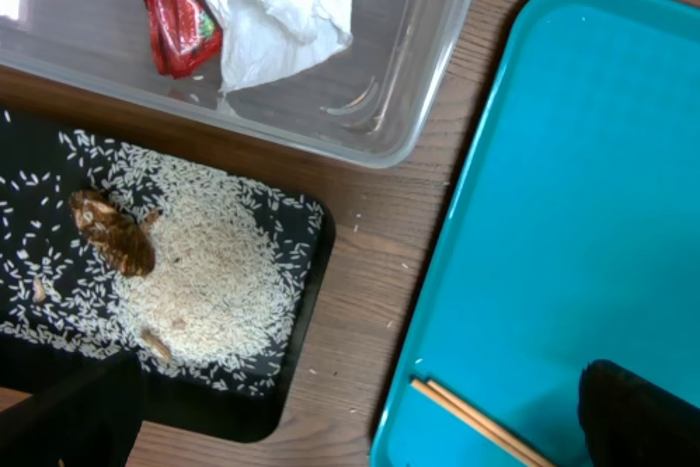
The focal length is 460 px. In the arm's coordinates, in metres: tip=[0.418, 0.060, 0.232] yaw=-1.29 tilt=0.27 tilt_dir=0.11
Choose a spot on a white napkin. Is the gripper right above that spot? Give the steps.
White napkin: pixel (277, 2)
Going straight down, the gripper lands at: (347, 200)
Gap right in the picture ~ -0.042 m
Gap up in the picture ~ 0.122 m
Picture right, in the arm's axes = (cos(yaw), sin(yaw)) = (cos(-1.29), sin(-1.29)) = (0.277, -0.961)
Picture up, in the arm's axes = (-sin(yaw), cos(yaw)) = (0.961, 0.277)
Move = gap right * picture right + gap up * picture up = -0.042 * (0.277, -0.961) + 0.122 * (0.961, 0.277) = (0.106, 0.074) m
Goal = tip + move = (0.418, 0.060) + (0.106, 0.074) = (0.524, 0.134) m
Length of the move = sqrt(0.106**2 + 0.074**2) = 0.129 m
Lined up (within 0.02 m)? 0.129 >= 0.02, so no
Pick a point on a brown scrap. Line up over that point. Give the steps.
Brown scrap: pixel (118, 240)
Going straight down, the gripper lands at: (347, 200)
Gap right in the picture ~ -0.153 m
Gap up in the picture ~ -0.025 m
Picture right, in the arm's axes = (cos(yaw), sin(yaw)) = (cos(-1.29), sin(-1.29)) = (0.277, -0.961)
Picture up, in the arm's axes = (-sin(yaw), cos(yaw)) = (0.961, 0.277)
Move = gap right * picture right + gap up * picture up = -0.153 * (0.277, -0.961) + (-0.025) * (0.961, 0.277) = (-0.066, 0.140) m
Goal = tip + move = (0.418, 0.060) + (-0.066, 0.140) = (0.352, 0.200) m
Length of the move = sqrt((-0.066)**2 + 0.140**2) = 0.155 m
Lined up already (within 0.02 m)? 0.155 >= 0.02, so no
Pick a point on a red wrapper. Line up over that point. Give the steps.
Red wrapper: pixel (187, 34)
Going straight down, the gripper lands at: (347, 200)
Gap right in the picture ~ -0.098 m
Gap up in the picture ~ 0.106 m
Picture right, in the arm's axes = (cos(yaw), sin(yaw)) = (cos(-1.29), sin(-1.29)) = (0.277, -0.961)
Picture up, in the arm's axes = (-sin(yaw), cos(yaw)) = (0.961, 0.277)
Move = gap right * picture right + gap up * picture up = -0.098 * (0.277, -0.961) + 0.106 * (0.961, 0.277) = (0.075, 0.124) m
Goal = tip + move = (0.418, 0.060) + (0.075, 0.124) = (0.493, 0.184) m
Length of the move = sqrt(0.075**2 + 0.124**2) = 0.145 m
Lined up already (within 0.02 m)? 0.145 >= 0.02, so no
